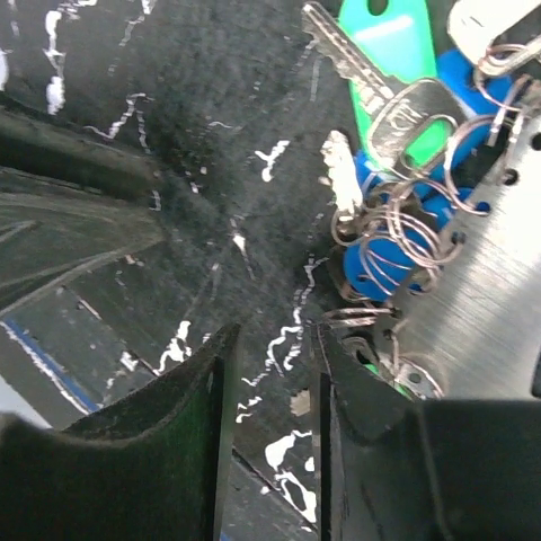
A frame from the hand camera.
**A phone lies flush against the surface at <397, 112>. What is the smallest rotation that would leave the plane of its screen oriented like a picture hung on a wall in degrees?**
86

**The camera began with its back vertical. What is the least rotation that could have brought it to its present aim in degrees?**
49

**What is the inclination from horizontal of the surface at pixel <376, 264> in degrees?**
7

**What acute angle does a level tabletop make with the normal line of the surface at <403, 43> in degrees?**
85

